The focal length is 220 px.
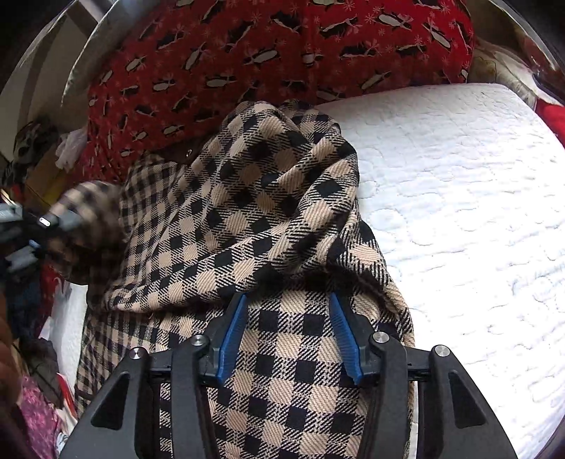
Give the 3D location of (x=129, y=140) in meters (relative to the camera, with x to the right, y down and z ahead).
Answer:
(-0.333, -0.215, 0.338)

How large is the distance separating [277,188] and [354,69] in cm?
24.9

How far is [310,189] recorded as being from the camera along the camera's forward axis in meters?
0.126

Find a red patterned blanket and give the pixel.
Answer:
(283, 52)

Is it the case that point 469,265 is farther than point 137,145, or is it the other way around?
point 137,145

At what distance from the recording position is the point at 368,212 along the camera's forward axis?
14.5cm

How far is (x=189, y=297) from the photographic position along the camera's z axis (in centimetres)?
13.5

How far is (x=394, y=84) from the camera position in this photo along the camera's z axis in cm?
23.0

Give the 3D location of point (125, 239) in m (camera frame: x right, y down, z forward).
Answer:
(-0.230, -0.001, 0.250)

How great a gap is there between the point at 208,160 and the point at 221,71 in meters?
0.195

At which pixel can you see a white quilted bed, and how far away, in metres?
(459, 219), 0.112 metres

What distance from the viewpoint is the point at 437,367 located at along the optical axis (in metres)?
0.055

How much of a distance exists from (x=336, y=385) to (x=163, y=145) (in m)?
0.470

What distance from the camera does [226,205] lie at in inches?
6.13

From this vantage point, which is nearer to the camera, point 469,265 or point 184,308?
point 469,265

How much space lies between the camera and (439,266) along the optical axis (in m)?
0.108

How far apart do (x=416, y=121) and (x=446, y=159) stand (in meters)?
0.055

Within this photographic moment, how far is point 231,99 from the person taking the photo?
0.943 feet
